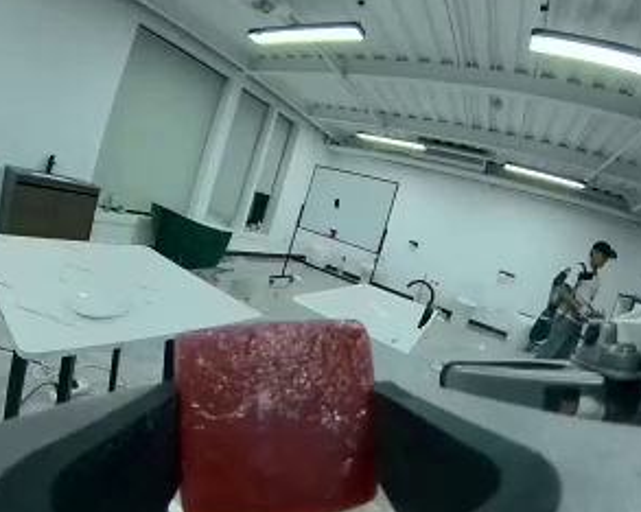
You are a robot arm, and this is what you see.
Which is nearer to us in this shot, the spot at pixel (394, 25) or the spot at pixel (219, 47)? Reply in plain English. Going with the spot at pixel (394, 25).
Depth check: which is nearer the camera, the spot at pixel (320, 329) or the spot at pixel (482, 335)? Reply in plain English. The spot at pixel (320, 329) is closest.
Estimate, in the real 3D scene, the distance from the spot at pixel (394, 25) to the spot at pixel (482, 335). Reply in plain English. My estimate is 15.0 ft.
Estimate the true distance between the spot at pixel (320, 329) and the spot at pixel (335, 296). Reply in plain English. The distance is about 7.9 ft.
